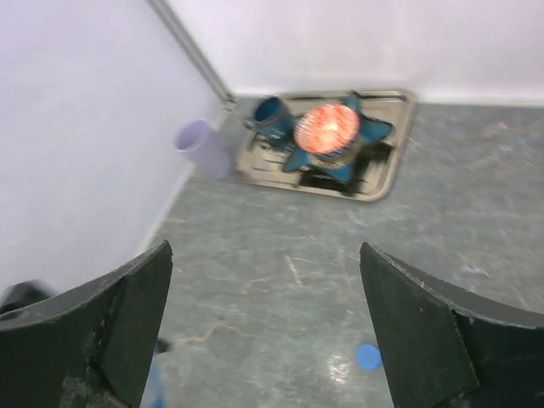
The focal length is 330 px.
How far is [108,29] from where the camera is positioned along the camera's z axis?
0.674 m

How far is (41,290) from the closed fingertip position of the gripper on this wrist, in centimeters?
20.8

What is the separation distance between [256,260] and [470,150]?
0.412 meters

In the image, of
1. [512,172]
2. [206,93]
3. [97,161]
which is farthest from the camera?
[206,93]

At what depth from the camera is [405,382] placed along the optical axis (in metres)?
0.102

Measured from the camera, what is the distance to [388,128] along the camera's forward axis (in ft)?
1.931

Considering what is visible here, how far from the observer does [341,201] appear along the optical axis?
603 millimetres

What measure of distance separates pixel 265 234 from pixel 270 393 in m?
0.270

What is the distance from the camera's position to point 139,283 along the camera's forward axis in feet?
0.368

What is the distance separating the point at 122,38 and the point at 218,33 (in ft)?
0.683

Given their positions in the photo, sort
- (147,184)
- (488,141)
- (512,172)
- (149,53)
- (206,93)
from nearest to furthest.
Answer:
1. (512,172)
2. (488,141)
3. (149,53)
4. (147,184)
5. (206,93)

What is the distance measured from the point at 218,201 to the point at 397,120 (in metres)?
0.403

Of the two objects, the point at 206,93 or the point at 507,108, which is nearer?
the point at 507,108

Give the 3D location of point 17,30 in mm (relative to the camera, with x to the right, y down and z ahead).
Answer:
(-430, -296, 560)

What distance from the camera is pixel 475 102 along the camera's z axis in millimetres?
584

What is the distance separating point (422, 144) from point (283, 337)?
0.410 m

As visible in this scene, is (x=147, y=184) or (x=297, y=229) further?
(x=147, y=184)

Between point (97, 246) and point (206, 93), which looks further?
point (206, 93)

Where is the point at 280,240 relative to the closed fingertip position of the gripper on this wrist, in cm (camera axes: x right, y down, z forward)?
(2.1, 4.5, 47.0)

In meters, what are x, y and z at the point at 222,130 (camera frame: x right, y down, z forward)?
(-0.125, -0.193, 0.866)

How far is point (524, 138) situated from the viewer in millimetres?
516

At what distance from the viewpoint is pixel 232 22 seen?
2.355ft

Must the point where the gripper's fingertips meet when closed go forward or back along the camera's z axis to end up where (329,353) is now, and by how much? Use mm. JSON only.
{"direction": "forward", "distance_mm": 336}

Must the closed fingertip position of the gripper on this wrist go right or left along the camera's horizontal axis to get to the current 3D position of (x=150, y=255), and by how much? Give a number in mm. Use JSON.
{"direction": "left", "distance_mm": 44}

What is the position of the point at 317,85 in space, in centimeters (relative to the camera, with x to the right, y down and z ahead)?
(10.9, -27.6, 76.8)

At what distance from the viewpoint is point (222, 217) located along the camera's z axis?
2.335ft
